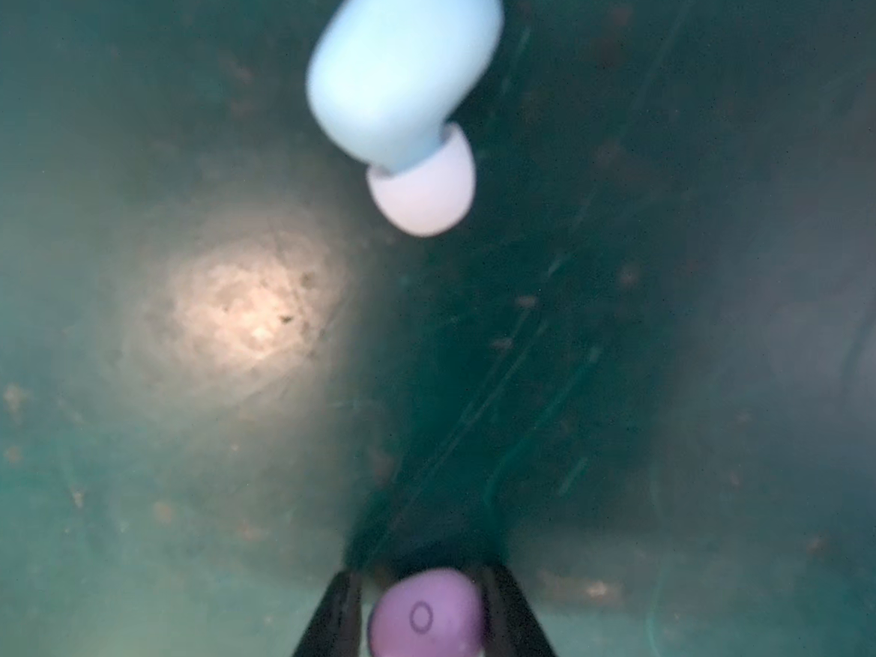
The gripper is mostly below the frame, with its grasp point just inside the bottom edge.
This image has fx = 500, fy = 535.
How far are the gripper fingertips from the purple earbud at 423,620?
0.4 in
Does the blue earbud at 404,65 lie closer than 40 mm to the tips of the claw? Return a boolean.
False
